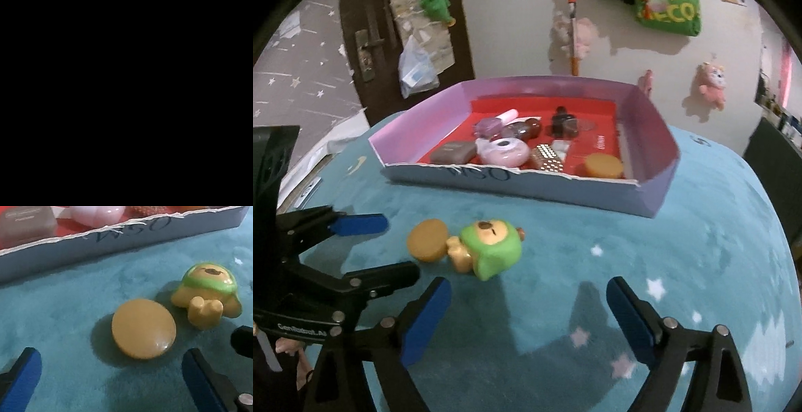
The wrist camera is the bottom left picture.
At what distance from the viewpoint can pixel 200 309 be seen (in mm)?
131

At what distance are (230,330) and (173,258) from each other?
0.245ft

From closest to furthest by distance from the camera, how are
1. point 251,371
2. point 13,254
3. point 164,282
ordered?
point 13,254 → point 251,371 → point 164,282

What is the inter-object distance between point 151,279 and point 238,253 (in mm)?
105

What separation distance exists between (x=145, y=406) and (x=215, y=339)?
6.8 cm

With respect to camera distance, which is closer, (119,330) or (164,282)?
(119,330)

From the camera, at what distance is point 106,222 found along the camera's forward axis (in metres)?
0.177

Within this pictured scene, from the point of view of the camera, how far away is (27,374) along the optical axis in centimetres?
9.4

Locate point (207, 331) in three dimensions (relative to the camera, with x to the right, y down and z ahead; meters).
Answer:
(0.057, 0.016, 0.153)

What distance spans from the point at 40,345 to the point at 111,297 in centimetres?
5.8

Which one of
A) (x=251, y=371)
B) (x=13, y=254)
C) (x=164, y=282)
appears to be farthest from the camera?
(x=164, y=282)

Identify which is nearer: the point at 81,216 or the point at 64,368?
the point at 64,368

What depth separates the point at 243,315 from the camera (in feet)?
0.544

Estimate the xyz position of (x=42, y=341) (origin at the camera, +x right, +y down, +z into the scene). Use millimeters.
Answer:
(-51, 20, 132)

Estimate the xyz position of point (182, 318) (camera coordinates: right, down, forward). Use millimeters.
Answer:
(38, 7, 156)

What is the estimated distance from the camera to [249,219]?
249 mm

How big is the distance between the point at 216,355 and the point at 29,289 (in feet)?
0.444

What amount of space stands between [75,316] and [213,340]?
94mm

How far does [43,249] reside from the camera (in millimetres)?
126

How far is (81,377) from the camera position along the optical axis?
125 millimetres

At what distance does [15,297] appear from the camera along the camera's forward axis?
0.474ft

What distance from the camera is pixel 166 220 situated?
0.156 meters

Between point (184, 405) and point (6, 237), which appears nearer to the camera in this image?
point (184, 405)
